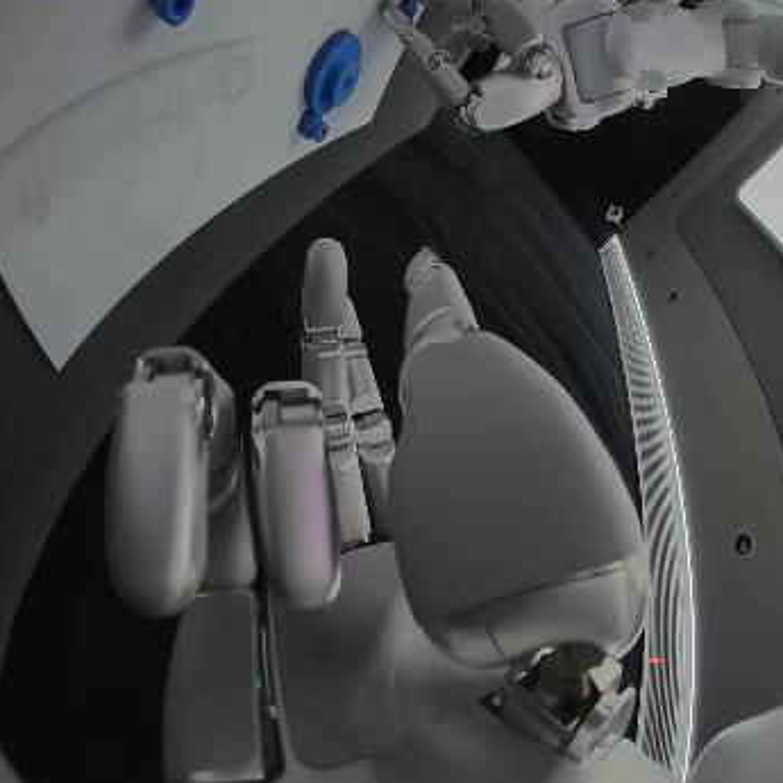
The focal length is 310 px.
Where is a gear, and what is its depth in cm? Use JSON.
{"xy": [330, 69], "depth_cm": 18.9}
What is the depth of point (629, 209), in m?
2.178
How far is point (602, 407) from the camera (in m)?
1.349
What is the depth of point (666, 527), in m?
1.139
